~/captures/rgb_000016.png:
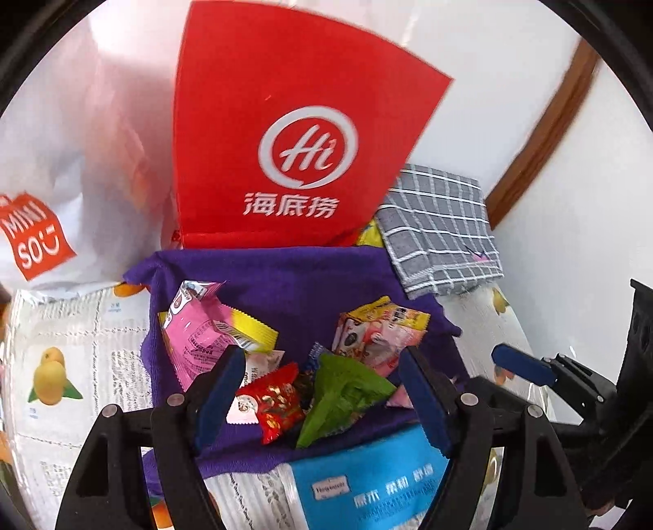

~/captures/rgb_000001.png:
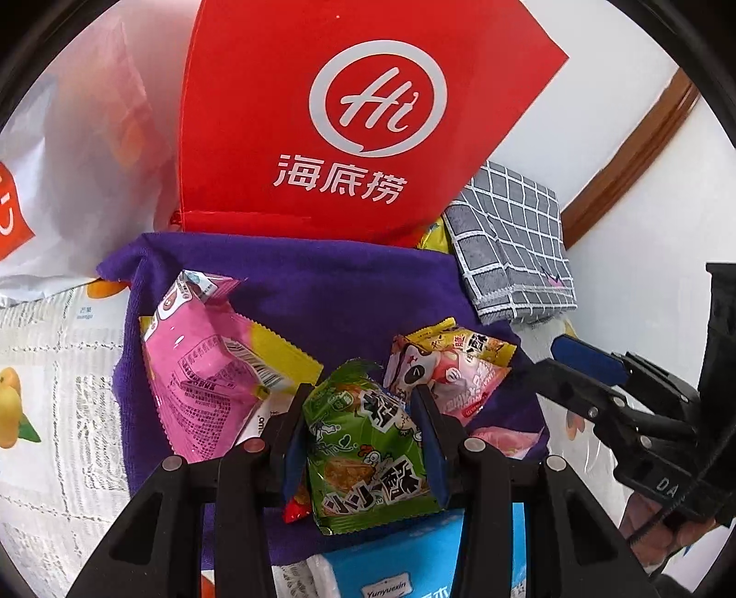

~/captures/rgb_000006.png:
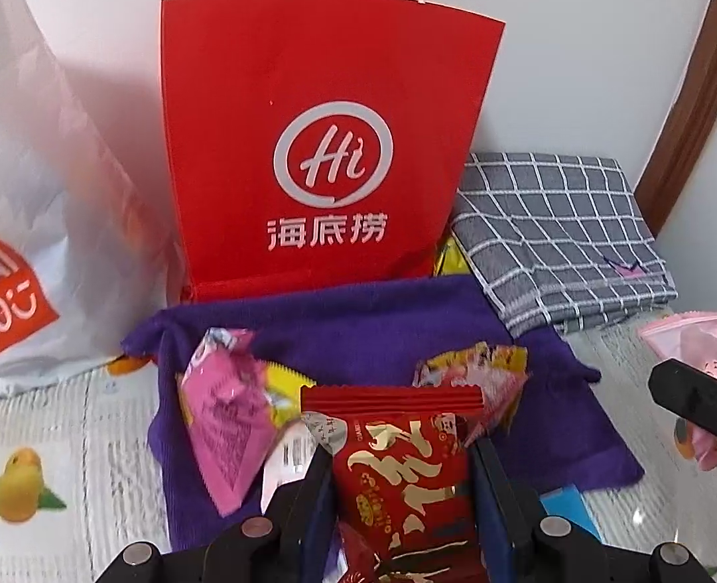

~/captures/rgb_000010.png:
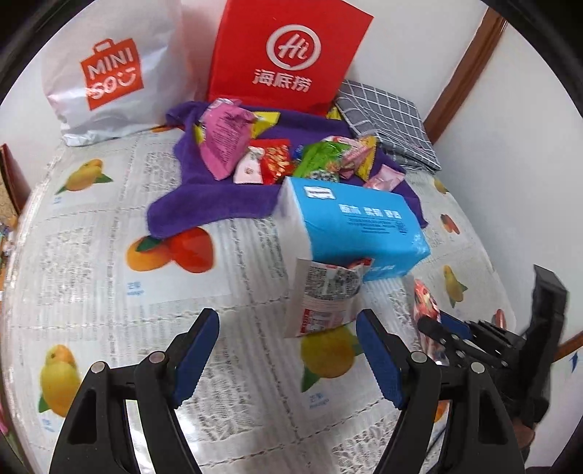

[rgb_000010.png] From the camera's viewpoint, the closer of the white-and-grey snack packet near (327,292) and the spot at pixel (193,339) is the spot at pixel (193,339).
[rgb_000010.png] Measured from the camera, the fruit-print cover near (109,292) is 14.2 cm away.
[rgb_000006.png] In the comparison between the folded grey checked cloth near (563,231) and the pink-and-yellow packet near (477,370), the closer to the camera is the pink-and-yellow packet.
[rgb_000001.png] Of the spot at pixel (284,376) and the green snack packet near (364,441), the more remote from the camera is the spot at pixel (284,376).
